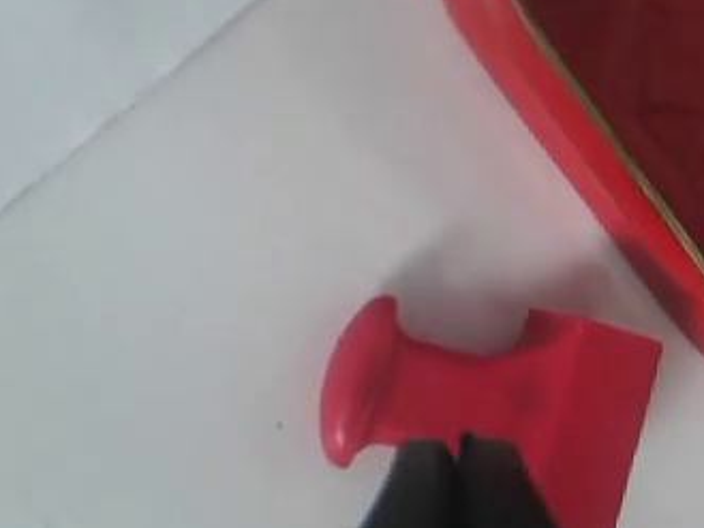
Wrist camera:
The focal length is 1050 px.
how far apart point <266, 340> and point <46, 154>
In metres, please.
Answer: 0.045
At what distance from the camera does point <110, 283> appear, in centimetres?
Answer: 16.7
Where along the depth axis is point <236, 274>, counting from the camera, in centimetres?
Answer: 17.4
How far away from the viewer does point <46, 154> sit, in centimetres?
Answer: 16.2
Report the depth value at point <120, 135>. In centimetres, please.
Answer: 16.6
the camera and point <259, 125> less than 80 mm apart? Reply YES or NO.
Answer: NO.
